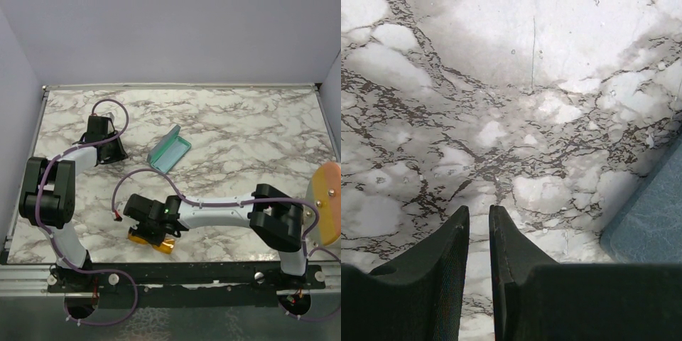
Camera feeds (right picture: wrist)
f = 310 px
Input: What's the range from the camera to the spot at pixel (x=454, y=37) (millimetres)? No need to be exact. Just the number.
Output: 140
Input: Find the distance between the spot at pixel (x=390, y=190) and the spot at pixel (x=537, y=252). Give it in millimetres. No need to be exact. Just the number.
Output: 85
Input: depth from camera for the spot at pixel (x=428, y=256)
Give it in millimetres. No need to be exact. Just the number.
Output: 84
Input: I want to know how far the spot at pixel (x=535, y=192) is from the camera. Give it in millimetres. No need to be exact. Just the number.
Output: 178
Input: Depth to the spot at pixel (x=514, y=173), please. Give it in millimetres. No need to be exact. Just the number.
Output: 169
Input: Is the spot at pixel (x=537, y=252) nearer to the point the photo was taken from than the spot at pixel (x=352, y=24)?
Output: yes
